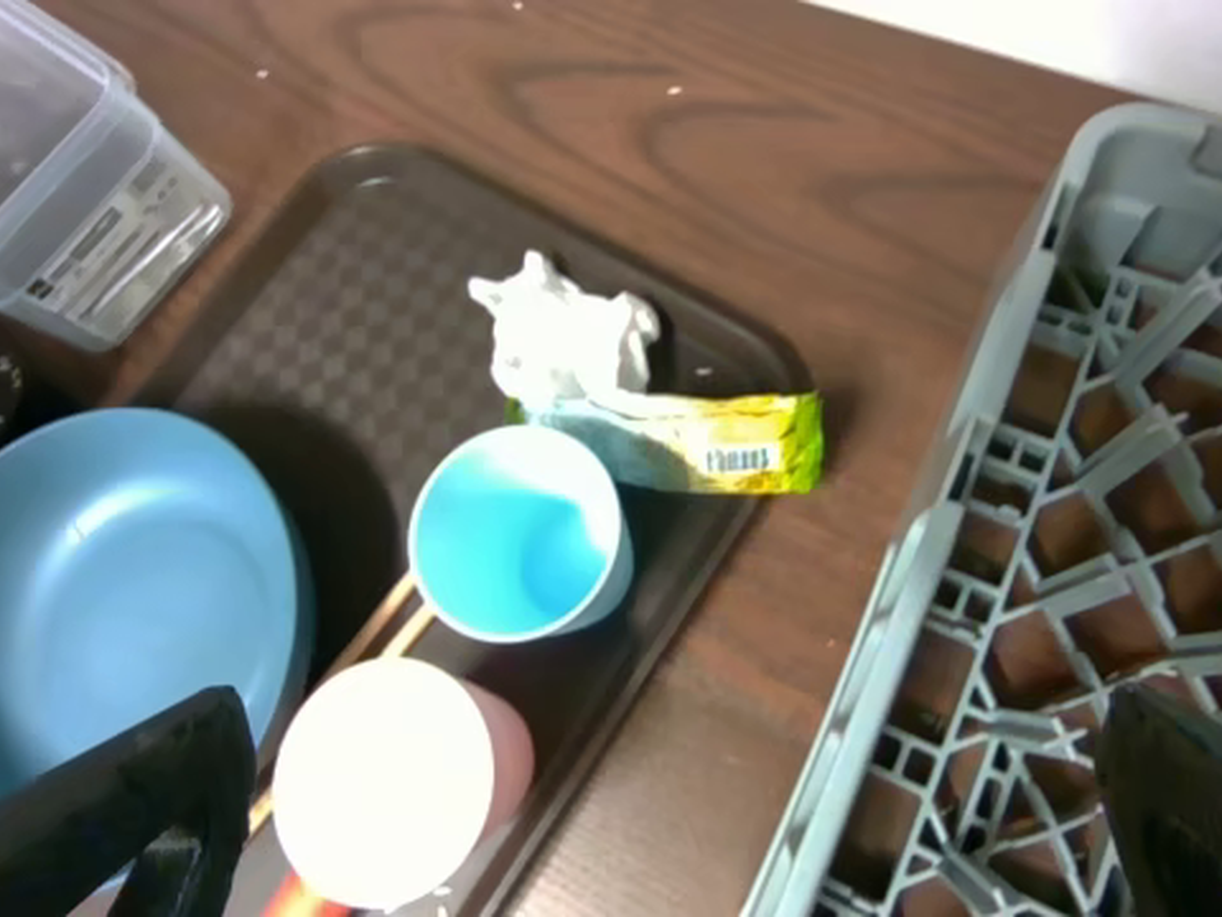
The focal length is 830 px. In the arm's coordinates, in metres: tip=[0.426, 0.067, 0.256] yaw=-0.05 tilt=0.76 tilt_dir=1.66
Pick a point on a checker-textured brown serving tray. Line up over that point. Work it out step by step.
Checker-textured brown serving tray: at (327, 368)
Spot straight below the gripper: (766, 740)
Error right in the image ≈ -0.218 m
Error up in the image ≈ 0.177 m
Image right, in the arm's axes = (cos(yaw), sin(yaw)) = (cos(-0.05), sin(-0.05)) = (0.999, -0.050)
Image up, in the arm's axes = (-sin(yaw), cos(yaw)) = (0.050, 0.999)
Move = error right × image right + error up × image up = -0.218 × (0.999, -0.050) + 0.177 × (0.050, 0.999) = (-0.209, 0.188) m
New position = tip + move = (0.426, 0.067) + (-0.209, 0.188) = (0.217, 0.255) m
Distance to move = √((-0.209)² + 0.188²) = 0.281 m
Lined up before the move (within 0.02 m)? 0.281 ≥ 0.02, so no
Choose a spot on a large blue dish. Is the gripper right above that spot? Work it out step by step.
Large blue dish: at (95, 594)
Spot straight below the gripper: (766, 740)
Error right in the image ≈ -0.323 m
Error up in the image ≈ 0.063 m
Image right, in the arm's axes = (cos(yaw), sin(yaw)) = (cos(-0.05), sin(-0.05)) = (0.999, -0.050)
Image up, in the arm's axes = (-sin(yaw), cos(yaw)) = (0.050, 0.999)
Move = error right × image right + error up × image up = -0.323 × (0.999, -0.050) + 0.063 × (0.050, 0.999) = (-0.320, 0.079) m
New position = tip + move = (0.426, 0.067) + (-0.320, 0.079) = (0.106, 0.146) m
Distance to move = √((-0.320)² + 0.079²) = 0.330 m
Lined up (within 0.02 m)? 0.330 ≥ 0.02, so no
